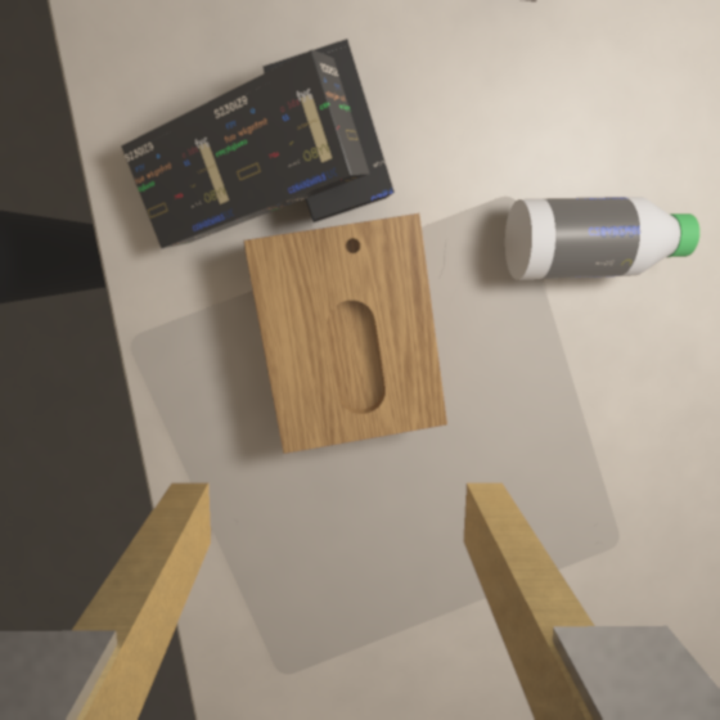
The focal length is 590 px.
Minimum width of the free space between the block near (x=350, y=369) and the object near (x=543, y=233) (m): 0.07 m
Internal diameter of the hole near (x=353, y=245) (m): 0.01 m
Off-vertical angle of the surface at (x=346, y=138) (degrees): 27 degrees
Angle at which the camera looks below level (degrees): 79 degrees
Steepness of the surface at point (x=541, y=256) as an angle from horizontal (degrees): 25 degrees
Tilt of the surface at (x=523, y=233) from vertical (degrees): 0 degrees
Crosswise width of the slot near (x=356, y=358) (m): 0.03 m
